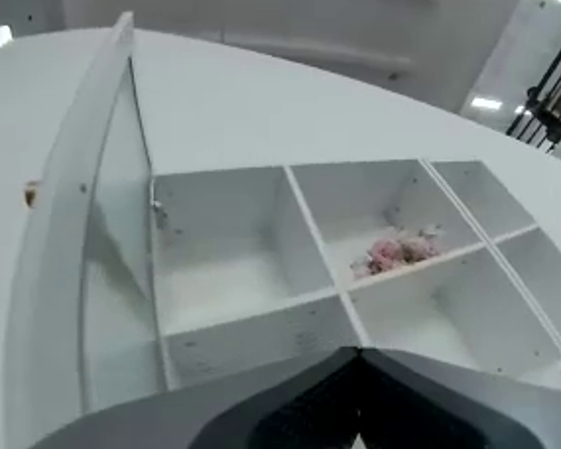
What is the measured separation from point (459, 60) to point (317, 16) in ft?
8.349

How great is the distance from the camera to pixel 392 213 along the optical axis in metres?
0.892

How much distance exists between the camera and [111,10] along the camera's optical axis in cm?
310.2

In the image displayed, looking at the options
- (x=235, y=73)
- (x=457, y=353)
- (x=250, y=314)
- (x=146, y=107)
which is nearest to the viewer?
(x=250, y=314)

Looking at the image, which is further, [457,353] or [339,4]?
[339,4]

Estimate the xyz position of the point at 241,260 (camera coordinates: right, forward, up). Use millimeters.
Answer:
(-98, 743, -89)

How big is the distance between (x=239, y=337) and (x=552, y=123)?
490.0 cm

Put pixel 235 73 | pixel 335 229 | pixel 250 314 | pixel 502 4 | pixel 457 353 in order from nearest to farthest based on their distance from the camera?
1. pixel 250 314
2. pixel 457 353
3. pixel 335 229
4. pixel 235 73
5. pixel 502 4

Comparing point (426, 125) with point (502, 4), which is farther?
point (502, 4)

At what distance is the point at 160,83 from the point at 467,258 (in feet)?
4.438

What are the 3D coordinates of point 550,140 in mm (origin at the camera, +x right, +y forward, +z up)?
(3907, 3131, 1243)

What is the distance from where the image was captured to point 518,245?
2.233ft

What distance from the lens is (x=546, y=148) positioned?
3.282 metres

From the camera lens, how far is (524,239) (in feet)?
2.173

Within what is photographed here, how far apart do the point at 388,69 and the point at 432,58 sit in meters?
0.810

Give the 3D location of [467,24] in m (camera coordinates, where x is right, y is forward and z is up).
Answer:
(2.831, 3.530, 3.251)

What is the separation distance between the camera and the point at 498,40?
3.452 metres

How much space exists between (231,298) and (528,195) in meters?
1.504

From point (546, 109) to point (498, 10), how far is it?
181.6cm

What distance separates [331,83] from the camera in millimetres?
1556

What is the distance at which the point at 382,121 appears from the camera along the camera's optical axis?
54.10 inches

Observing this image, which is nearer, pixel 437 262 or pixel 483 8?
pixel 437 262

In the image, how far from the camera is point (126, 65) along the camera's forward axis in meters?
0.351
